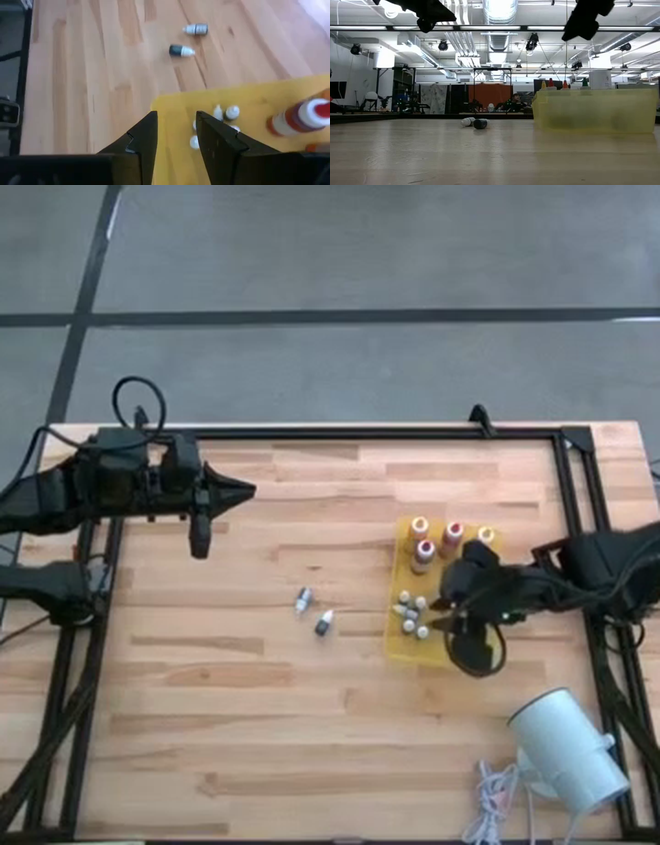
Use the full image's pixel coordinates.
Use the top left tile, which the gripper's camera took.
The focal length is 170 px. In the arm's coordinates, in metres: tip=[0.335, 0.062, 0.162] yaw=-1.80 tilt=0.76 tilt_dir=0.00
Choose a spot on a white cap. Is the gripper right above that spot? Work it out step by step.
White cap: pixel (183, 50)
Spot straight below the gripper: (192, 139)
Gap right in the image ≈ -0.007 m
Gap up in the image ≈ 0.163 m
Image right, in the arm's axes = (cos(yaw), sin(yaw)) = (cos(-1.80), sin(-1.80)) = (-0.227, -0.974)
Image up, in the arm's axes = (-sin(yaw), cos(yaw)) = (0.974, -0.227)
Move = gap right × image right + gap up × image up = -0.007 × (-0.227, -0.974) + 0.163 × (0.974, -0.227) = (0.160, -0.030) m
New position = tip + move = (0.335, 0.062) + (0.160, -0.030) = (0.495, 0.032) m
Length of the move = √(0.160² + (-0.030)²) = 0.163 m
Lined up (within 0.02 m)? 0.163 ≥ 0.02, so no
